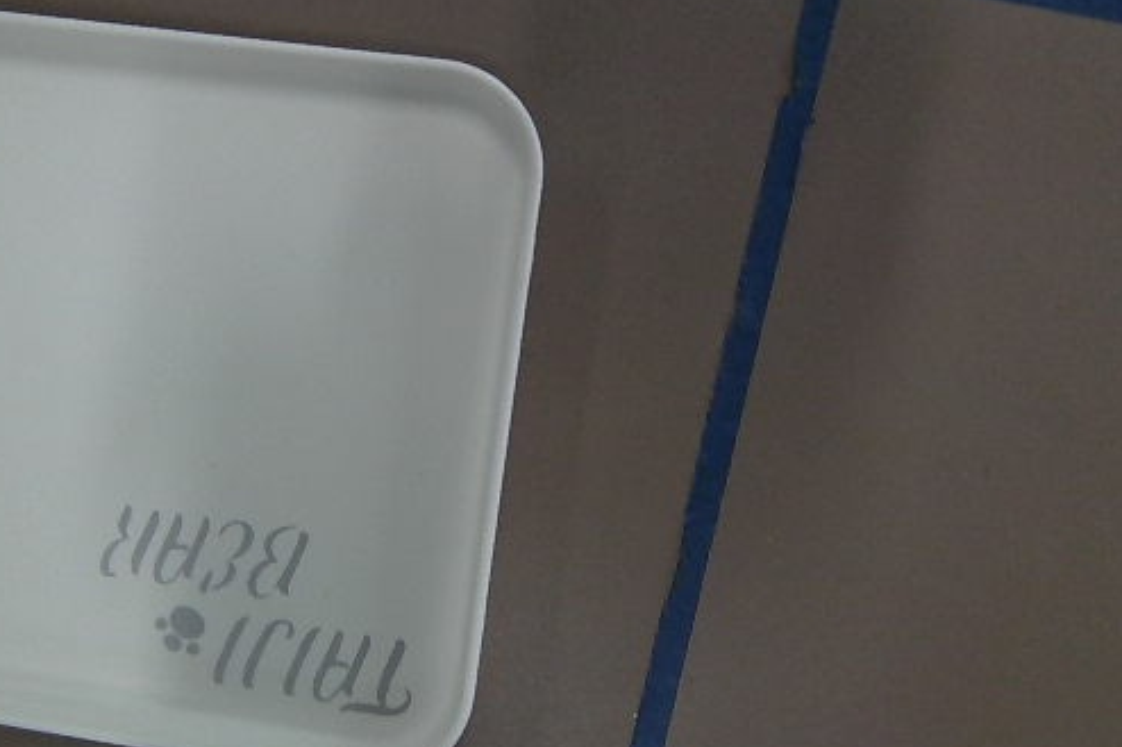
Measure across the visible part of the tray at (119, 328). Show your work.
True size: about 22.5 cm
Edges: (57, 731), (133, 27)
Apparent size = sqrt((133 - 57)^2 + (731 - 27)^2) = 708 px
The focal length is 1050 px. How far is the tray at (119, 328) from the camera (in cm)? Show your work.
Depth = focal length * true size / apparent size = 1050 * 22.5 / 708 = 33.4 cm
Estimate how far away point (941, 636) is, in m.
0.318
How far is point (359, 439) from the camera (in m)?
0.329
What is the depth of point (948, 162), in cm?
31.5
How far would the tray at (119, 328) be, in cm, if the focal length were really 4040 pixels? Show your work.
Depth = focal length * true size / apparent size = 4040 * 22.5 / 708 = 128.4 cm
